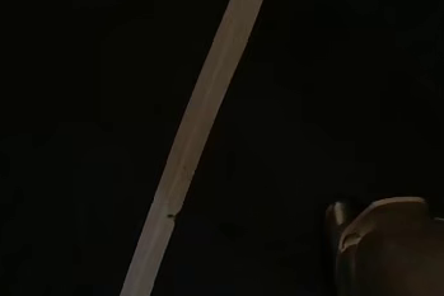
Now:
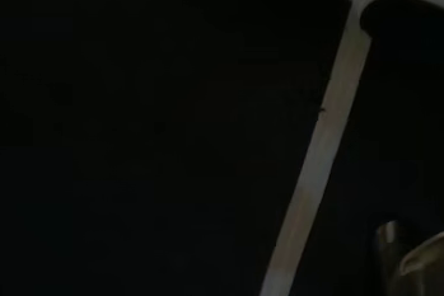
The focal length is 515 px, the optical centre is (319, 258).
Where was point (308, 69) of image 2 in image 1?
out of view
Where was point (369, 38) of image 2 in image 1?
out of view
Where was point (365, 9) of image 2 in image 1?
out of view
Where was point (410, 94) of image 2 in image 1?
out of view
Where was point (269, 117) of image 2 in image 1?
out of view
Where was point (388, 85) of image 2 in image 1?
out of view
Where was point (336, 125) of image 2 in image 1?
out of view
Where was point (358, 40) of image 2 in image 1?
out of view
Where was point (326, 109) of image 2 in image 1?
out of view
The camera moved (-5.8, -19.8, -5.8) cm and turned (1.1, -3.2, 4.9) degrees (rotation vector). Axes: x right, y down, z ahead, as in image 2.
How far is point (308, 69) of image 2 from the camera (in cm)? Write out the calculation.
In image 1: out of view, so can't triangulate
Depth ≈ 60.0 cm
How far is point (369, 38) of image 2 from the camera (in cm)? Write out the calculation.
In image 1: out of view, so can't triangulate
Depth ≈ 59.6 cm
